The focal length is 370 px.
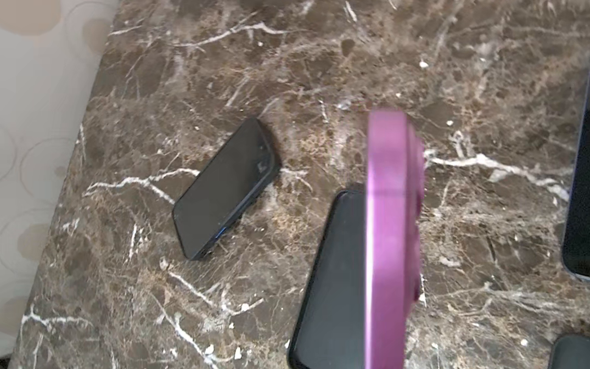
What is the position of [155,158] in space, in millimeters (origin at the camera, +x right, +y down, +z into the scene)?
(-165, -30, 522)

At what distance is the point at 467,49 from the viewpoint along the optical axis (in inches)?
10.60

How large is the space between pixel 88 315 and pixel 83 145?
244mm

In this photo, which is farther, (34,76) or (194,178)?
(34,76)

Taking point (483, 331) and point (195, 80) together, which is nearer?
point (483, 331)

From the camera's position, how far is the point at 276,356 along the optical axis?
0.335m

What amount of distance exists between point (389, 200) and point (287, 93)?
0.342 m

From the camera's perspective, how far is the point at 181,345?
1.374 ft

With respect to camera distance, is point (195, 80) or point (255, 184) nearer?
point (255, 184)

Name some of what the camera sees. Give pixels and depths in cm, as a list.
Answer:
- purple phone (391, 236): 6.4 cm

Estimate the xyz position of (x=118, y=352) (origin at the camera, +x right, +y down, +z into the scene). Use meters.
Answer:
(-0.194, 0.183, 0.486)

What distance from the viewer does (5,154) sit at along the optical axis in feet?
2.214

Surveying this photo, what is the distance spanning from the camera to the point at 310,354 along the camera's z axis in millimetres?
310

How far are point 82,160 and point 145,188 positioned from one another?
0.178 metres

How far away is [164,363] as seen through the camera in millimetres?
430

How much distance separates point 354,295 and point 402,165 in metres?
0.250

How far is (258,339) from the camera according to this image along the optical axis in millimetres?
352

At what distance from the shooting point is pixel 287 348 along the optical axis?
1.046ft
